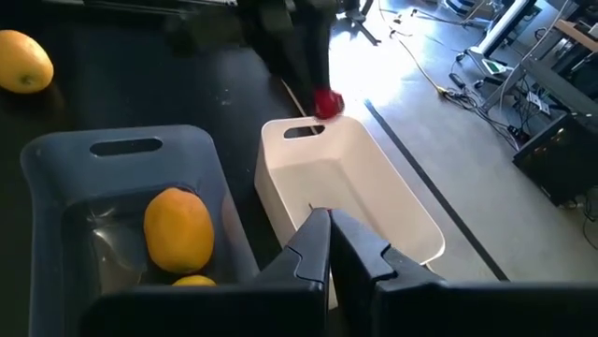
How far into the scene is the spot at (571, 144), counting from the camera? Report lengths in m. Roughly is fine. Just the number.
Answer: 2.0
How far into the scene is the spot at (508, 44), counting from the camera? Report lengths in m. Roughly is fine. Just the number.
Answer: 3.7
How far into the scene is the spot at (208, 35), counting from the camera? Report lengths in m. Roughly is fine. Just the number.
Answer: 0.2
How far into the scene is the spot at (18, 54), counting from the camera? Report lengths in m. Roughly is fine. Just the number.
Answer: 0.3
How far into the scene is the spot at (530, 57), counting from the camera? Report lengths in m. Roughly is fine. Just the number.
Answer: 2.4
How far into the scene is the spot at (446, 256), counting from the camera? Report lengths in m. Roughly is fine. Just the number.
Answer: 1.5
